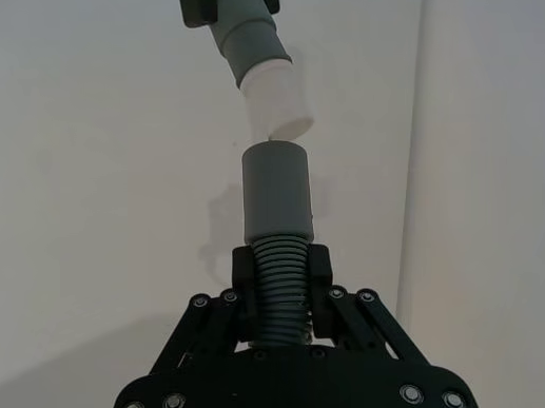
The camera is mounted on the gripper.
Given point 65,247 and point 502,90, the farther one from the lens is point 502,90.
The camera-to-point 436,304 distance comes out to 0.339m.
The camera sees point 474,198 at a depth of 0.330m.
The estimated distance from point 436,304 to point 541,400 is 0.094m.
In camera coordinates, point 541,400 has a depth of 0.299m.
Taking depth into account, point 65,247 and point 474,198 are 0.298m apart.
